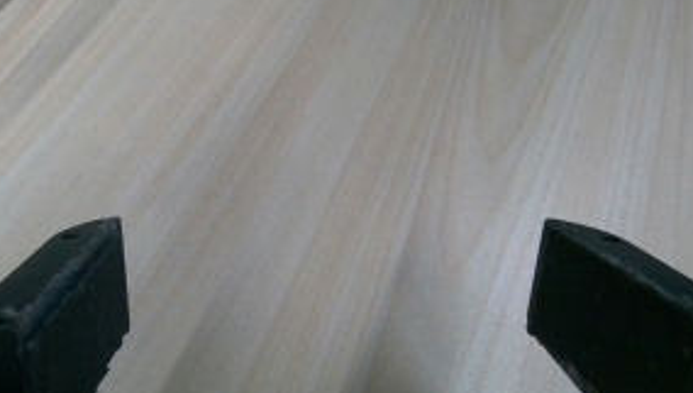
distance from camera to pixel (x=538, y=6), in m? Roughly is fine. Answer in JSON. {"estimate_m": 0.20}
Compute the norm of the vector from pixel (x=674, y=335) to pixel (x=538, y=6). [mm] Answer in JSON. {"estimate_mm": 163}
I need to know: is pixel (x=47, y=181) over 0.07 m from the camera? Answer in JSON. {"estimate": true}
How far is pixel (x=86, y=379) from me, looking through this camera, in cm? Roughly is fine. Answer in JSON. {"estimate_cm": 7}
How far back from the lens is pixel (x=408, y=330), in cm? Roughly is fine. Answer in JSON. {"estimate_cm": 13}
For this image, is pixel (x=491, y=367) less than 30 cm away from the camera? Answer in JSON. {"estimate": true}
